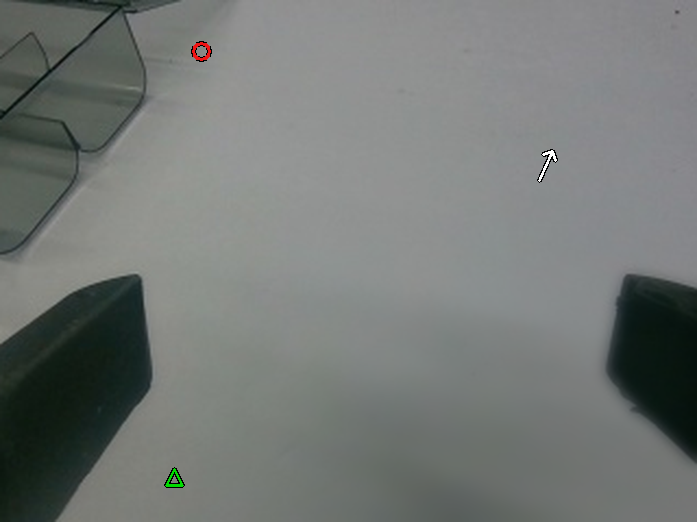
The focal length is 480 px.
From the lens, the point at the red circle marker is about 267 mm away.
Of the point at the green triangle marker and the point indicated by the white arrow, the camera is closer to the point at the green triangle marker.
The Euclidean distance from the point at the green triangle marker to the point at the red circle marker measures 228 mm.
